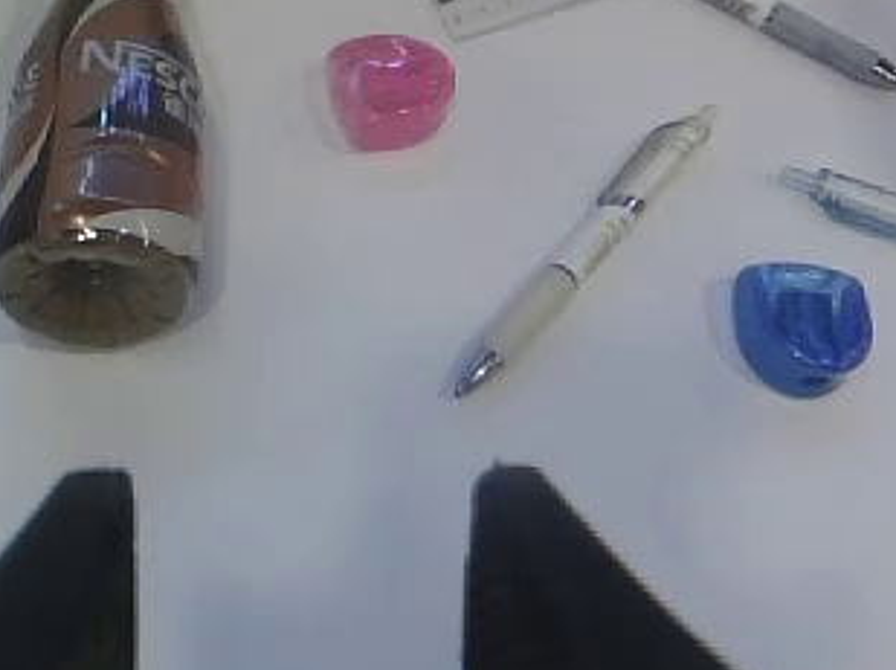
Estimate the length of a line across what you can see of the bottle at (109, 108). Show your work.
Real size ≈ 5.4 cm
Opposite edges: (14, 95), (200, 122)
Size in the image = √((200 − 14)² + (122 − 95)²) = 188 px
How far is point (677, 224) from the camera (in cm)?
46.3
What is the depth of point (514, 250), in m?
0.450
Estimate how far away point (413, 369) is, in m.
0.422
